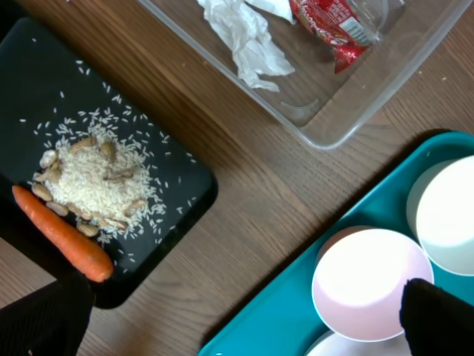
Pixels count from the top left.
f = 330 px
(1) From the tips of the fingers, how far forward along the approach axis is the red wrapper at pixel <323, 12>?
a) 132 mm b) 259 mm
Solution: b)
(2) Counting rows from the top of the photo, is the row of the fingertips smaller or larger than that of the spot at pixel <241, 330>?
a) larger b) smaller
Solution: b)
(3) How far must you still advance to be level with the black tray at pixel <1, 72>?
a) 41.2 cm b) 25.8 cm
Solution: b)
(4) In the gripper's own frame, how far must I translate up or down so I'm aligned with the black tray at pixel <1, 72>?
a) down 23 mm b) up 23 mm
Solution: b)
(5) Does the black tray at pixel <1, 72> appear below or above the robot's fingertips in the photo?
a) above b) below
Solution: a)
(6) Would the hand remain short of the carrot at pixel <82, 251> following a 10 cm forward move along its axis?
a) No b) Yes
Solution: b)
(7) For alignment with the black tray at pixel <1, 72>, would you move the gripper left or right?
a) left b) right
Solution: a)
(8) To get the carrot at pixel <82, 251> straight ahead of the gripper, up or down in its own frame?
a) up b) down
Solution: b)
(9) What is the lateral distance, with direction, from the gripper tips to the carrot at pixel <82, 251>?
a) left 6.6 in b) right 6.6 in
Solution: a)
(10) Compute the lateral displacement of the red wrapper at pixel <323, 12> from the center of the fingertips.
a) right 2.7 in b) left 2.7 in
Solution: a)
